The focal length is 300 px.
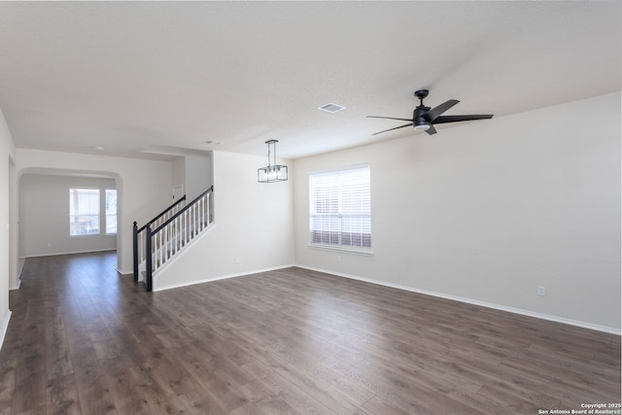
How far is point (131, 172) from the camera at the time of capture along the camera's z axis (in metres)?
6.91

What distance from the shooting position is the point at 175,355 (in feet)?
9.82

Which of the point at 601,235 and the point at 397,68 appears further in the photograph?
the point at 601,235

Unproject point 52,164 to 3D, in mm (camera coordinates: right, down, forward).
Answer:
(-5058, -838, 5957)

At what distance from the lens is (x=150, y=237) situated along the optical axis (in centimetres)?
546

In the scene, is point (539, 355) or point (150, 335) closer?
point (539, 355)

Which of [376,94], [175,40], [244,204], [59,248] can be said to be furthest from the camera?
[59,248]

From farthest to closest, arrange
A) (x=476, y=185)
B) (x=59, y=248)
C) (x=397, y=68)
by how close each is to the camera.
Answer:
(x=59, y=248), (x=476, y=185), (x=397, y=68)

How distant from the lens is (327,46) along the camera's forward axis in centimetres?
227

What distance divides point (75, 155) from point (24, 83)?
4.10 m

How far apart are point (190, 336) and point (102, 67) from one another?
2790mm

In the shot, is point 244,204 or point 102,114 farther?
point 244,204

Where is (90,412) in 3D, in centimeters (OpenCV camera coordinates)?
(-156, 145, 216)

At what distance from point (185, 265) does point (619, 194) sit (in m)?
6.34

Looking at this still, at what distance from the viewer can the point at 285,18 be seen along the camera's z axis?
6.34ft

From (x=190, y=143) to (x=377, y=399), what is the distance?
4925 mm

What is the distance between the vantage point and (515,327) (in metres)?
3.55

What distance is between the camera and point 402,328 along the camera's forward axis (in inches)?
140

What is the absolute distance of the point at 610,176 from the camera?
3.36 m

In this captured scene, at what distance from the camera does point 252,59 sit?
8.01 ft

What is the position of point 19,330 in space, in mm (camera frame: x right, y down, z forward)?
(-3472, 1472, 3625)

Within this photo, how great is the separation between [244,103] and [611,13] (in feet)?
10.1

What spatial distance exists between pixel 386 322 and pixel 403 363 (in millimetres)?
998
